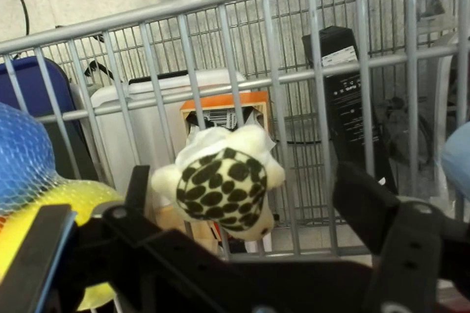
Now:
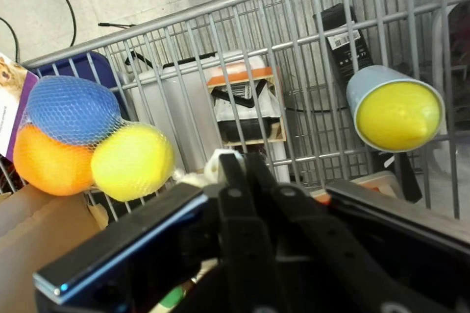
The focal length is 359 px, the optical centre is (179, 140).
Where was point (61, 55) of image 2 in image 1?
out of view
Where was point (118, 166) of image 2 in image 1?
hidden
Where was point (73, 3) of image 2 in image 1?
[27, 0]
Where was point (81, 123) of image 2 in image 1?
out of view
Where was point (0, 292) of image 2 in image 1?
out of view
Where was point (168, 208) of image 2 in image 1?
on the gripper
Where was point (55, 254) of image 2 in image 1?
out of view
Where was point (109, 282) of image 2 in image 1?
on the gripper
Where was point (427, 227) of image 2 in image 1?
on the gripper
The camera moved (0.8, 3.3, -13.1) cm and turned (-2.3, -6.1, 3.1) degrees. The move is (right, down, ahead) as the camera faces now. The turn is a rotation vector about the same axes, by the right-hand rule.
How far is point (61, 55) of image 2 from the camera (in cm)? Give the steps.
In image 1: out of view, so can't triangulate
Estimated depth ~ 34.5 cm
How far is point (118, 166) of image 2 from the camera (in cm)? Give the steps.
In image 1: hidden, so can't triangulate
Estimated depth ~ 30.8 cm
